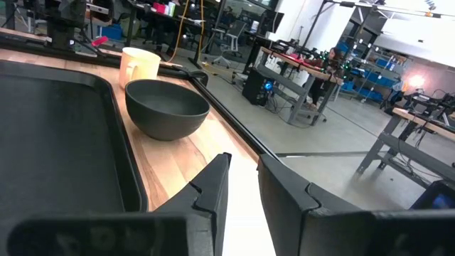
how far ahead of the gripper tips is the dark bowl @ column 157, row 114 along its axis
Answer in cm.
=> Close to 23.5cm.
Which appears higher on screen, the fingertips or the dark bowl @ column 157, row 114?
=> The dark bowl @ column 157, row 114 is higher in the image.
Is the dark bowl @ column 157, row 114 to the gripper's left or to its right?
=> It's left for the dark bowl @ column 157, row 114.
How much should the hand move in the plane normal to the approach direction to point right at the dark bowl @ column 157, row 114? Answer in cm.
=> It's 11.3cm to the left and 4.6cm down.
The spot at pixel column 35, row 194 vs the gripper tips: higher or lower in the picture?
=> The spot at pixel column 35, row 194 is lower in the picture.
